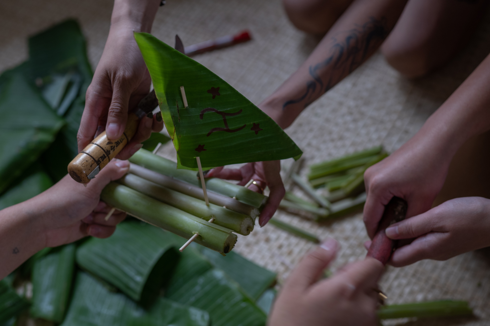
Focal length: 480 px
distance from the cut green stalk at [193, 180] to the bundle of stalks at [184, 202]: 1.7 inches
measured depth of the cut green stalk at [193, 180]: 25.6 inches
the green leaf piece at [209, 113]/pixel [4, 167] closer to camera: the green leaf piece at [209, 113]
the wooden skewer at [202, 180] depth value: 23.1 inches
